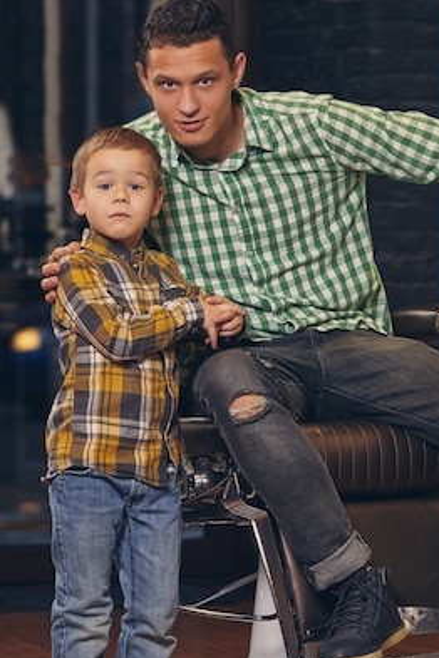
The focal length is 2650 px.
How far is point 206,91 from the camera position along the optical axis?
4793 mm

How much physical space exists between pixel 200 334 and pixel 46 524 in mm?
2648

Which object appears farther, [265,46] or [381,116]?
[265,46]

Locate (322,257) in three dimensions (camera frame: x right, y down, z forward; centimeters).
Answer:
(19, -13, 495)

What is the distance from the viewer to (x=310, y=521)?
175 inches

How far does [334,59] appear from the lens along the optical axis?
7.04m

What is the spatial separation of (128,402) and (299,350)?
433 millimetres

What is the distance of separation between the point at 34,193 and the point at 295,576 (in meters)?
2.93

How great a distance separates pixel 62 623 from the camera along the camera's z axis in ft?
15.1

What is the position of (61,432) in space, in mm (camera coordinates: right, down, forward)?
(-272, 179, 4558)

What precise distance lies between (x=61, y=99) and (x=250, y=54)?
1.75ft

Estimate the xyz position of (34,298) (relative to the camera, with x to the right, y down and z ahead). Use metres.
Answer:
(-0.51, -0.08, 7.30)

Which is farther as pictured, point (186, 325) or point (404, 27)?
point (404, 27)

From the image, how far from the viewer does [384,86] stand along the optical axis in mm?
6991

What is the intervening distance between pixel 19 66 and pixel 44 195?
1.18 feet

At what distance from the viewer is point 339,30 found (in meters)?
7.02

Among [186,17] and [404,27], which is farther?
[404,27]

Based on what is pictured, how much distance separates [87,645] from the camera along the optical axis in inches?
180

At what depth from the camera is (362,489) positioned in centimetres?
465

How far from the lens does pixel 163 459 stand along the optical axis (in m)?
4.60

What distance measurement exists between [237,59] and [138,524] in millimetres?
903
